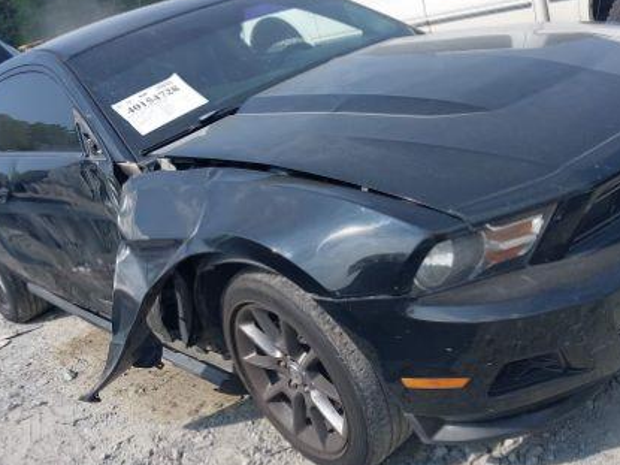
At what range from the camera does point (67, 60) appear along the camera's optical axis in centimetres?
325

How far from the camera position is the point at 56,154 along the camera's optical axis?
326 cm

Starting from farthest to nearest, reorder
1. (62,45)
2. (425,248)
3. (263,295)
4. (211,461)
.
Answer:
(62,45), (211,461), (263,295), (425,248)

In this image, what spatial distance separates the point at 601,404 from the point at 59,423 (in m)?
2.29

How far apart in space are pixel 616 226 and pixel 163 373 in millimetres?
2240

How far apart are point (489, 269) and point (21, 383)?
284 cm

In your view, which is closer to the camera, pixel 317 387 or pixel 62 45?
pixel 317 387

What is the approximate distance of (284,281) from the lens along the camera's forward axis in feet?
7.35

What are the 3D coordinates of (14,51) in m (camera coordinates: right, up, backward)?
(-3.06, 1.87, -8.16)

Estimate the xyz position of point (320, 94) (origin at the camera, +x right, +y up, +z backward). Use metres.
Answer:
(0.04, 0.50, -2.79)

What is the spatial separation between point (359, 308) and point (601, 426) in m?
0.96

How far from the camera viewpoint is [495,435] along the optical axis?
81.9 inches

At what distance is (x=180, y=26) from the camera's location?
11.3ft

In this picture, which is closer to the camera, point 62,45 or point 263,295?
point 263,295

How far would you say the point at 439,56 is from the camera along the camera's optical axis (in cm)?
294

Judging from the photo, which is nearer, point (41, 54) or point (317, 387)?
point (317, 387)

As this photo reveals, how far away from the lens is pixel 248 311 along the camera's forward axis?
2.49m

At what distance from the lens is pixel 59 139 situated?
3.26 metres

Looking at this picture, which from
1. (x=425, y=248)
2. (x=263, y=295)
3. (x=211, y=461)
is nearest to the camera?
(x=425, y=248)

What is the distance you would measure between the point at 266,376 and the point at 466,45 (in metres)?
1.50

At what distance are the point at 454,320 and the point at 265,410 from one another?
99 cm

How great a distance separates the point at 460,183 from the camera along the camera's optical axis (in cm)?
201

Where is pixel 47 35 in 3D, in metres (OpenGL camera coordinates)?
(-17.54, 13.17, -52.52)
